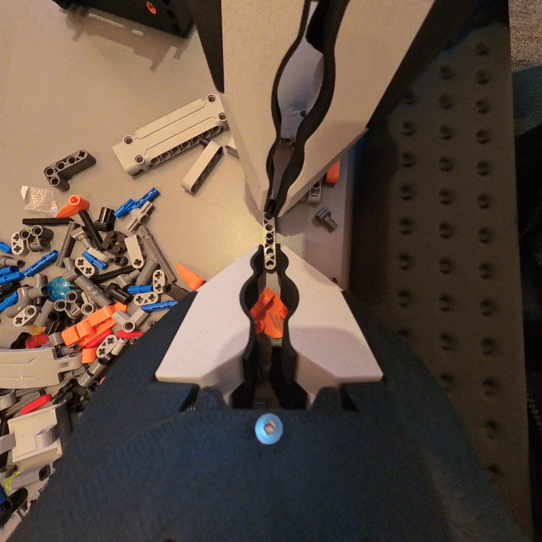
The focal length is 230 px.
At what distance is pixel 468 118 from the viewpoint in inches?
5.71

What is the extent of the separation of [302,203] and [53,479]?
0.520ft

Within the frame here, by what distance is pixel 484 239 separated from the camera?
5.33 inches

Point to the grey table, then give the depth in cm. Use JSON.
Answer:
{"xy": [73, 96], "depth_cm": 16.8}

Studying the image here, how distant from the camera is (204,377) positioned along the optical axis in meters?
0.063

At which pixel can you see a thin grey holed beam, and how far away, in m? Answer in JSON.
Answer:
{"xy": [269, 240], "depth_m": 0.149}

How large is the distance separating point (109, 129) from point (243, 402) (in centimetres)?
21.0

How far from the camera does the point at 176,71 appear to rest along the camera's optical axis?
0.172m

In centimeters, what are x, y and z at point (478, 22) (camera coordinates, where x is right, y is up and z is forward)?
(14.1, 16.8, 15.4)

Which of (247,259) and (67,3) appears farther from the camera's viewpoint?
(67,3)

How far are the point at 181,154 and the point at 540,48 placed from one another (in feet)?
5.639

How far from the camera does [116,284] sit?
0.490 feet

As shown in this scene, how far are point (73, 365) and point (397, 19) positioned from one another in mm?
217

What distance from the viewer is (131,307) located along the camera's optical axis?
5.87 inches

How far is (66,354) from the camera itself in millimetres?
138

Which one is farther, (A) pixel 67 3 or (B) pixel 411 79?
(A) pixel 67 3

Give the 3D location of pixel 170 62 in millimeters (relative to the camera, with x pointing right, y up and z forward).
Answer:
(-76, 158, 173)

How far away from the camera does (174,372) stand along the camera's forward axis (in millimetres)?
64

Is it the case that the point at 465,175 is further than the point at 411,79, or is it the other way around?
the point at 465,175
